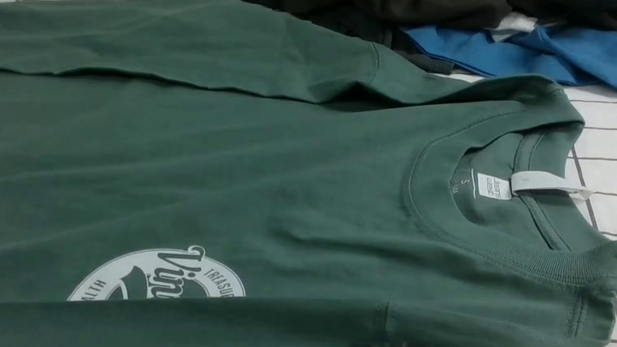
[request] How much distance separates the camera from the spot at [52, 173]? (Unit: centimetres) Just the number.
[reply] 46
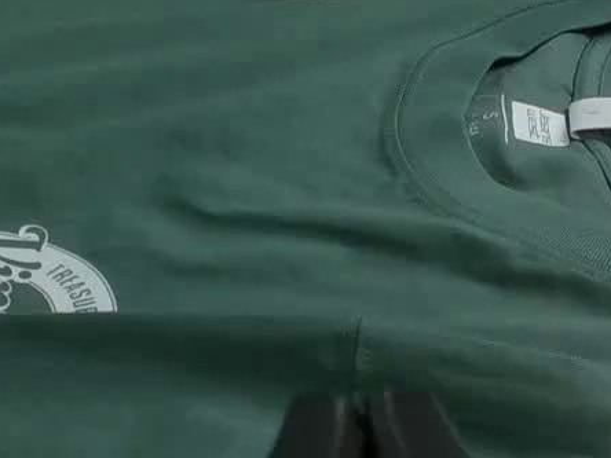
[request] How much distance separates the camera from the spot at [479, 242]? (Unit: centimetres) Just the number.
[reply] 38
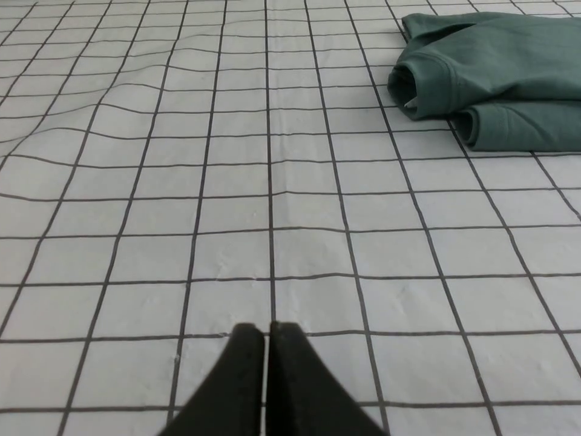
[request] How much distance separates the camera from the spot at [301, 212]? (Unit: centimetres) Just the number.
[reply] 36
